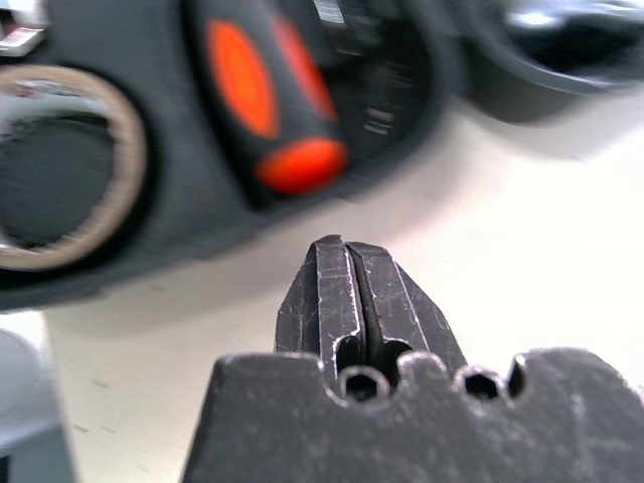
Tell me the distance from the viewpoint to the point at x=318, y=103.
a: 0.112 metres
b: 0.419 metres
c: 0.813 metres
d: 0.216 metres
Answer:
a: 0.112 metres
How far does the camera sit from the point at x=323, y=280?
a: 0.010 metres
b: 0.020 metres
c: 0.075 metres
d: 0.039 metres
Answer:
c: 0.075 metres
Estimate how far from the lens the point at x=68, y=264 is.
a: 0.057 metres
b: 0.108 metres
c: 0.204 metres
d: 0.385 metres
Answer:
b: 0.108 metres
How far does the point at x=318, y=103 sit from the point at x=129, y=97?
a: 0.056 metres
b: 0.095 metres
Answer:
a: 0.056 metres
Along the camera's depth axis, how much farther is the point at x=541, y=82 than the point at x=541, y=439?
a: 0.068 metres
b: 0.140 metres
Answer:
a: 0.068 metres
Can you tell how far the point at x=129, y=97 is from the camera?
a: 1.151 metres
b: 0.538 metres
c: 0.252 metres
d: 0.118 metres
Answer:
d: 0.118 metres
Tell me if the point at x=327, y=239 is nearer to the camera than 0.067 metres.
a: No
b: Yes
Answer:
a: No
